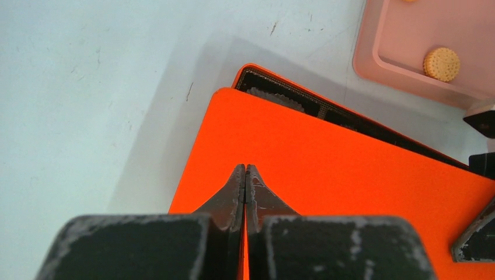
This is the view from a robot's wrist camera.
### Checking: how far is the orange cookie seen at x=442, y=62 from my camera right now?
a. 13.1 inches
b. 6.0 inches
a

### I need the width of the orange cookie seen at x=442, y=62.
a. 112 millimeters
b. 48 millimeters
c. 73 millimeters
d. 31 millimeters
b

